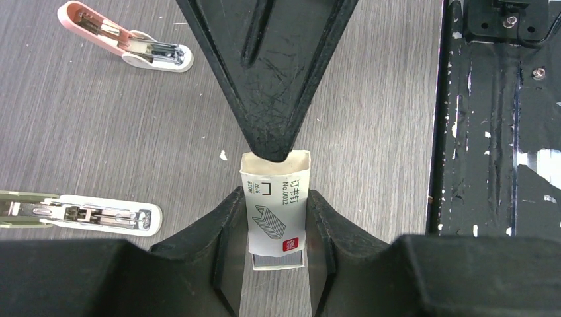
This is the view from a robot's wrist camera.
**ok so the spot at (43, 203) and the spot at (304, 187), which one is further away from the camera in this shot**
spot at (43, 203)

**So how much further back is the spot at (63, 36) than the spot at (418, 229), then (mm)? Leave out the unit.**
62

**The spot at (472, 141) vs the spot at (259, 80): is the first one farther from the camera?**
Yes.

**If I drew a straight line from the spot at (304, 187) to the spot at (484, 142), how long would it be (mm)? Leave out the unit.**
220

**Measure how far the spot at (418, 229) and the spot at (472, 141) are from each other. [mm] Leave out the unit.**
95

